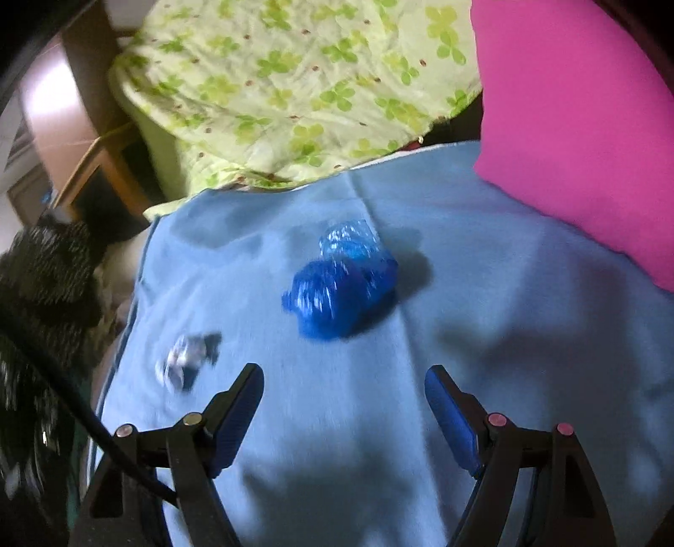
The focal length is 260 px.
Would you say the spot at [399, 308] lies more than 0.15 meters from where the camera is?
a. No
b. Yes
Answer:
b
In three-dimensional space, how far apart are the spot at [365, 362] and the spot at [442, 193]?
a. 0.267 meters
b. 0.480 meters
Answer:
a
Tell me how far into the scene the spot at [185, 138] sits, measured from the camera.
a. 0.546 meters
b. 1.021 meters
Answer:
a
How far does the spot at [372, 279] lie from the point of view of this shot?
a. 0.202 meters
b. 0.336 meters
Answer:
a
i need the depth for the spot at [442, 193]
a. 0.330 meters
b. 0.222 meters
c. 0.149 meters
d. 0.100 meters
Answer:
a
Say which is nearer to the lens: the spot at [365, 362] or the spot at [289, 289].
a. the spot at [365, 362]
b. the spot at [289, 289]
Answer:
a
For this image, determine the depth of the spot at [427, 437].
a. 0.144 meters
b. 0.216 meters
Answer:
a
